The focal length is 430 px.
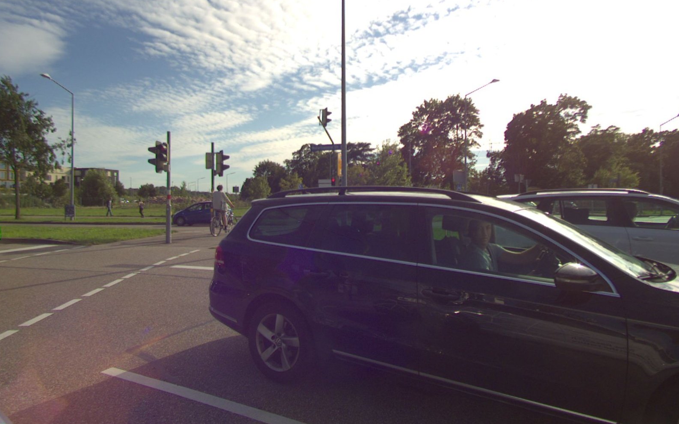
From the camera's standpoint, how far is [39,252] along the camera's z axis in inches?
459

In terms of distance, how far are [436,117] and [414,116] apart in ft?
18.0

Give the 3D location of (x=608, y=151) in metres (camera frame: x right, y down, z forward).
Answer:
(46.12, -10.21, 74.90)

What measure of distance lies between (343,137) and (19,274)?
919cm

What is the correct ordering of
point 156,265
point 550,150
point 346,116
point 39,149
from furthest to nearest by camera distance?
point 550,150
point 39,149
point 346,116
point 156,265

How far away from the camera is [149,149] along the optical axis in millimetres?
13251

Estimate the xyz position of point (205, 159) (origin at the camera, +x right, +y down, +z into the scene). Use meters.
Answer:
(-5.23, -1.98, 16.34)

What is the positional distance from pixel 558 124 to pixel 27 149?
194ft

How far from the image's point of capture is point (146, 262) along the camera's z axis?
968cm

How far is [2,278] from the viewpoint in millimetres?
7930

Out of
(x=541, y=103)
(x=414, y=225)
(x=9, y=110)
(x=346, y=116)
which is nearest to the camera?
(x=414, y=225)

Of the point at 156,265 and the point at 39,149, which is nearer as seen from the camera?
the point at 156,265

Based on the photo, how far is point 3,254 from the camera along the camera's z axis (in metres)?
11.4

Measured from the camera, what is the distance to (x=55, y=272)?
843cm

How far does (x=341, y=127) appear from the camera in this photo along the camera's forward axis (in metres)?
13.7

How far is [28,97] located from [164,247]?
2841cm

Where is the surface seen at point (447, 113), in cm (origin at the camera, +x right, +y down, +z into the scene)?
(1856, -1651, 7338)

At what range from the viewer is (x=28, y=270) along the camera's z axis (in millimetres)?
8803

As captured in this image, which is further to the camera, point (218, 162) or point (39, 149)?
point (39, 149)

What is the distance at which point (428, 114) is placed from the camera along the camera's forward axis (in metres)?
74.4

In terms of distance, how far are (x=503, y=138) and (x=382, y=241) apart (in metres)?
69.0

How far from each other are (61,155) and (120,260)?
29585 mm

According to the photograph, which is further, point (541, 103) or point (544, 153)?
point (541, 103)
